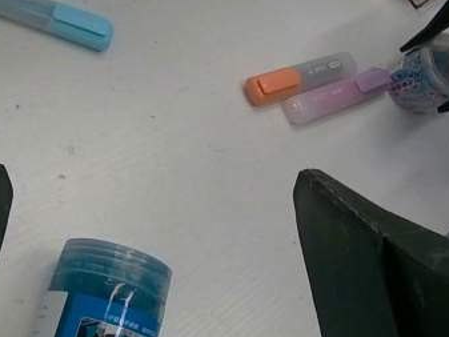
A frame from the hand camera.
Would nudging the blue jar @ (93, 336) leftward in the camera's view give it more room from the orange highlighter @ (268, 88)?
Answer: yes
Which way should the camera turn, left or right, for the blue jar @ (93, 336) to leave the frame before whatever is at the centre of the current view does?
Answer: right
